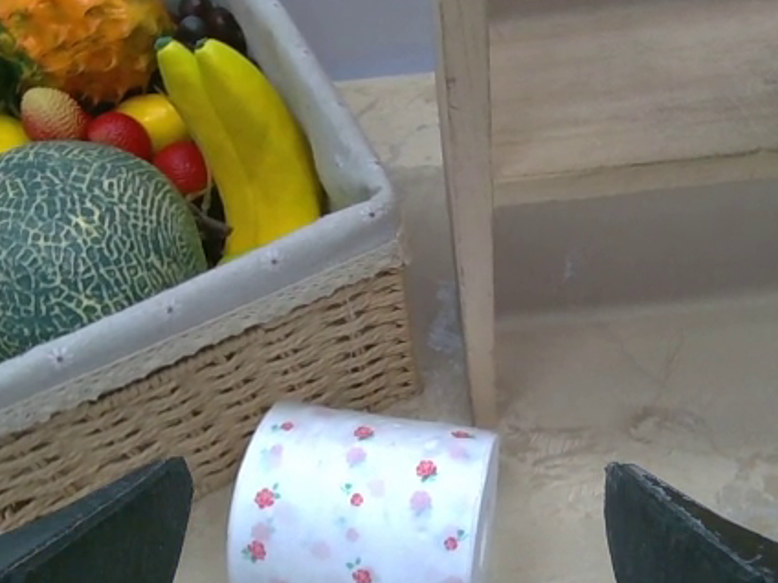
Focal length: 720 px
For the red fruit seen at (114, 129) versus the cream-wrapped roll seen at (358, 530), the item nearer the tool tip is the cream-wrapped roll.
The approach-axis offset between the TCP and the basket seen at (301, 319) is 0.17 metres.
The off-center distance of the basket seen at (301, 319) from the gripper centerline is 0.06 metres left.
